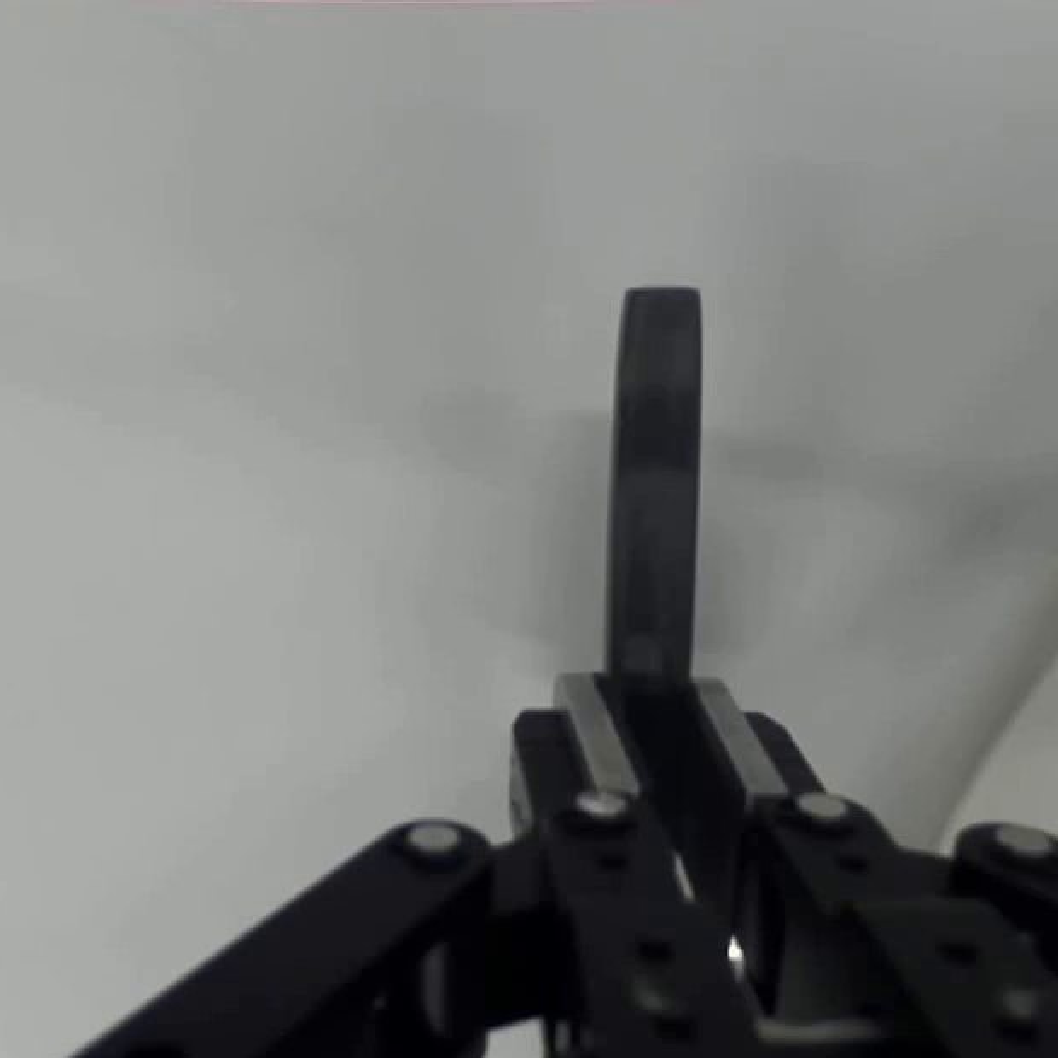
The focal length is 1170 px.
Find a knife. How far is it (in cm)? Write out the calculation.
Pixel: (656, 487)
Edge pixels: (647, 678), (662, 288)
Span in pixels = sqrt((662 - 647)^2 + (678 - 288)^2) = 390 px
True span: about 5.3 cm
Distance from the camera = focal length * true span / span in pixels = 1170 * 5.3 / 390 = 15.9 cm
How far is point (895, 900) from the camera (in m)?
0.111
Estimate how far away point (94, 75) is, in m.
0.172
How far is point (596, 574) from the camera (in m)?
0.180
